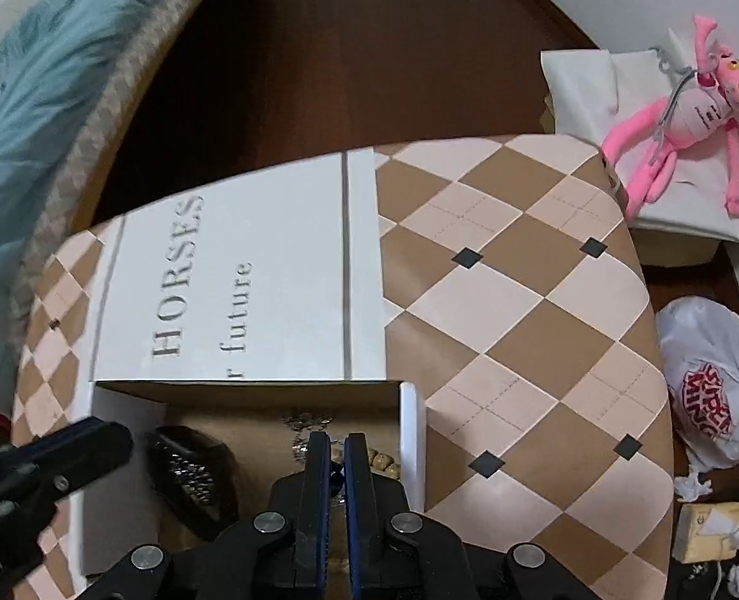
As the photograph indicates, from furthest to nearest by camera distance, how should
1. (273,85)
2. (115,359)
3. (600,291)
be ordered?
1. (273,85)
2. (115,359)
3. (600,291)

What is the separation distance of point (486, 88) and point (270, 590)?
1095mm

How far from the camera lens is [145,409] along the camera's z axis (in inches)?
8.46

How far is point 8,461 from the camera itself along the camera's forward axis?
8.3 cm

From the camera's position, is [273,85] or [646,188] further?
[273,85]

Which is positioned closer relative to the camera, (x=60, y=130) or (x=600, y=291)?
(x=600, y=291)

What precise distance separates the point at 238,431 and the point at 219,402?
1.01 inches

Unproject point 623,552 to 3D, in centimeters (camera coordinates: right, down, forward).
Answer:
(14.4, 13.1, 14.9)

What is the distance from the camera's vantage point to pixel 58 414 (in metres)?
0.263

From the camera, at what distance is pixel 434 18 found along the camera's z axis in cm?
108.5

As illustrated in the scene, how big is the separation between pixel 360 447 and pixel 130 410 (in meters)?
0.174

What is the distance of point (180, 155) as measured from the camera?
1.056 metres

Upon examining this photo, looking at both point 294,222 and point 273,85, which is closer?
point 294,222

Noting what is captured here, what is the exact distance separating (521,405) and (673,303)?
565 mm

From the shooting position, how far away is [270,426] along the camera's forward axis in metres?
0.218

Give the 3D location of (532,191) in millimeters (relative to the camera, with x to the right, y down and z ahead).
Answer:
(110, -75, 245)

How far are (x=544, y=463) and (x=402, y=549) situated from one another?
0.145 metres

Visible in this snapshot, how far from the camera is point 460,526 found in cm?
17.8

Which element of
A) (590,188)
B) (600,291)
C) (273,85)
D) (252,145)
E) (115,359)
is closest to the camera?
(600,291)

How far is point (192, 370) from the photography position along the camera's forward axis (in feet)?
0.812

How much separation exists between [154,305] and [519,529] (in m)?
0.296

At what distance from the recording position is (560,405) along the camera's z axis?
0.191 metres

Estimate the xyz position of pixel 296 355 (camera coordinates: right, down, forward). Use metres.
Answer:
(-0.044, 0.034, 0.235)
